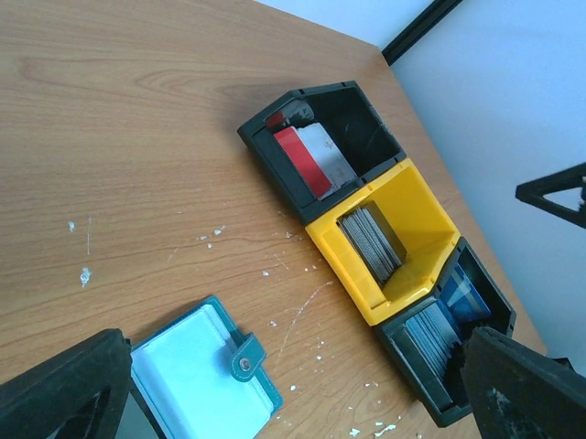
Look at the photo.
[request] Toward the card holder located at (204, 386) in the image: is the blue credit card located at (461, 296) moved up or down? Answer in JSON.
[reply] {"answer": "down"}
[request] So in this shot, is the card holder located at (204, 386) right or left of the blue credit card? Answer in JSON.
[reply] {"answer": "left"}
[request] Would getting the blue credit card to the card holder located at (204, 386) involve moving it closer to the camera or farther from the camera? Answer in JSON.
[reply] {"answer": "closer"}
